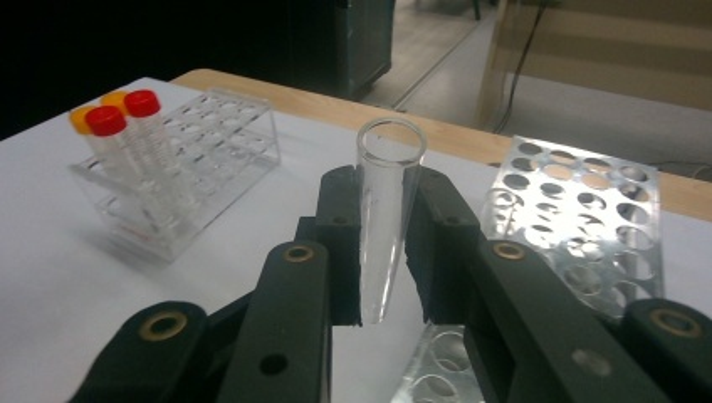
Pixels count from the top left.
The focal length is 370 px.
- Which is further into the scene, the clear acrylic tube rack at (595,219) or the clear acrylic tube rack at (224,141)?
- the clear acrylic tube rack at (224,141)
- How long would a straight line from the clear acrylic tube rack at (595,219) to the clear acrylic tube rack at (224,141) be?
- 28.1 cm
